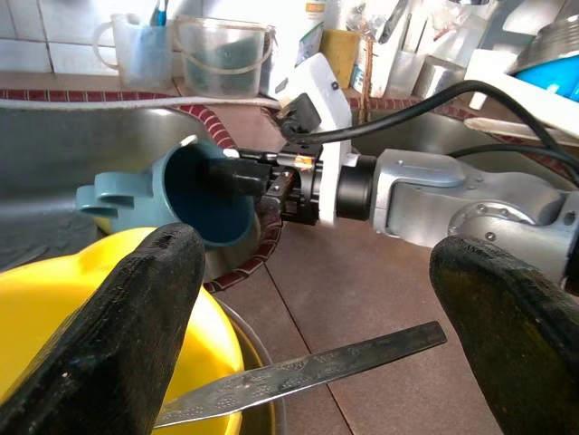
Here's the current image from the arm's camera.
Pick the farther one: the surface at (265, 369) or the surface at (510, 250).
The surface at (510, 250)
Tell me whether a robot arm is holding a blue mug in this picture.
Yes, it is.
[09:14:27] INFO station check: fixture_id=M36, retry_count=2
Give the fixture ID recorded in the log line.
M36
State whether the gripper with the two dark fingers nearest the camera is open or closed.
Open.
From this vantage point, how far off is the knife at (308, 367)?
0.122 m
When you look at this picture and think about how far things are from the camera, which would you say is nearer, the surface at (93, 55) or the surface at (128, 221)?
The surface at (128, 221)
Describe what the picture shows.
A robot arm holds a blue mug over a kitchen counter by a sink, with a yellow bowl, a flat metal utensil and two dark gripper fingers in the foreground.
